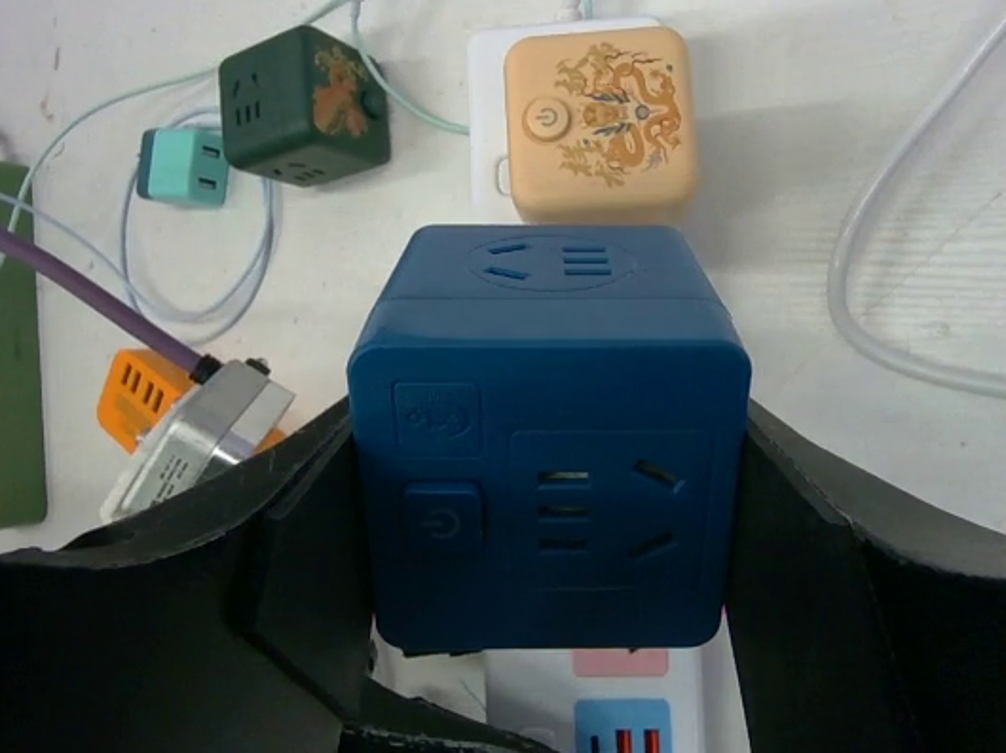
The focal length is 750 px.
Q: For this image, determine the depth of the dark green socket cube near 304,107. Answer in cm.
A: Around 32.5 centimetres.
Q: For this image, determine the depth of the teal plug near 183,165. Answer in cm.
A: Around 40.6 centimetres.
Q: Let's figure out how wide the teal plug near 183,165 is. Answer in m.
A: I'd say 0.050 metres.
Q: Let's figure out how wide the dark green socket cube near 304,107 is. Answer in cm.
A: 7.5 centimetres wide.
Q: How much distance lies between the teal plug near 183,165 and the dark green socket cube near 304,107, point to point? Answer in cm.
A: roughly 12.5 centimetres
